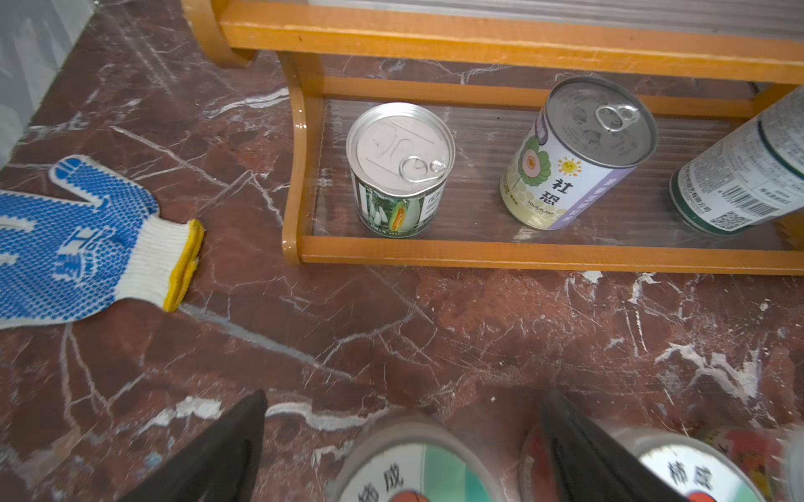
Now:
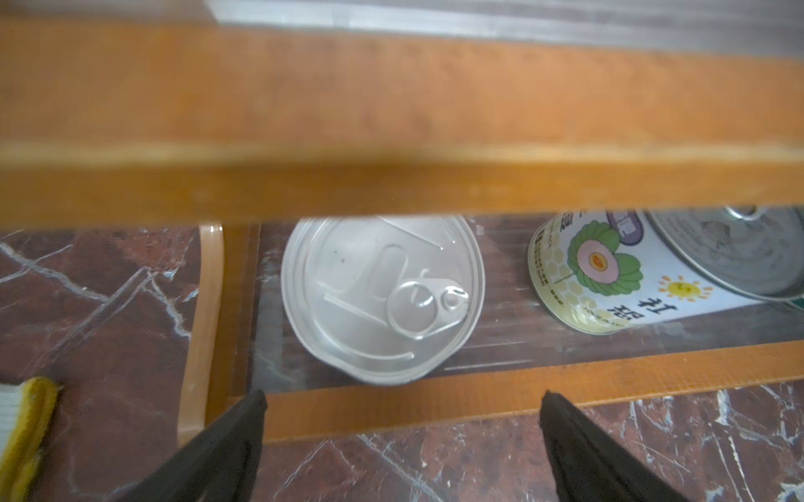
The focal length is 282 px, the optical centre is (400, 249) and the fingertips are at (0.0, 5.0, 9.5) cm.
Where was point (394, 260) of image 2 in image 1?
[406, 146]
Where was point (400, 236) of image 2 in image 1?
[410, 135]
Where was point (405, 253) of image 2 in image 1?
[412, 143]
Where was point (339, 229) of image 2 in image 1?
[376, 128]
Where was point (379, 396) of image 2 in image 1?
[392, 243]
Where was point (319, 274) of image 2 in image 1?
[364, 149]
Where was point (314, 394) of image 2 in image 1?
[352, 239]
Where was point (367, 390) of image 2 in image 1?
[384, 240]
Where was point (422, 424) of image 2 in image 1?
[417, 261]
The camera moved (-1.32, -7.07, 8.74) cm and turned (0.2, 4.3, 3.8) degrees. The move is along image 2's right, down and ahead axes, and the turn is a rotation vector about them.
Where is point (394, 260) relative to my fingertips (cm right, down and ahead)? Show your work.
Same point in image 1: (406, 146)
Lens distortion: small, but non-square pixels can throw off triangulation
Depth ~ 10.8 cm
Right of the camera = (x - centre x) * depth / focal length = (394 - 400) * 10.8 / 282 = -0.2 cm
Down from the camera = (y - centre y) * depth / focal length = (260 - 249) * 10.8 / 282 = 0.4 cm
From the fingertips = (right, down, depth) - fingertips = (-0.2, 0.4, 10.8) - (0.0, 5.0, 9.5) = (-0.2, -4.6, 1.3) cm
Would closing now pinch that exact spot? no
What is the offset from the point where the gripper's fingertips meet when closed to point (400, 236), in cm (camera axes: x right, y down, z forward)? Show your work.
Same point in image 1: (410, 135)
Lens distortion: small, but non-square pixels can throw off triangulation
Depth ~ 11.1 cm
Right of the camera = (x - centre x) * depth / focal length = (400 - 400) * 11.1 / 282 = 0.0 cm
Down from the camera = (y - centre y) * depth / focal length = (236 - 249) * 11.1 / 282 = -0.5 cm
From the fingertips = (right, down, depth) - fingertips = (0.0, -0.5, 11.1) - (0.0, 5.0, 9.5) = (0.0, -5.5, 1.6) cm
Would closing now pinch that exact spot? no
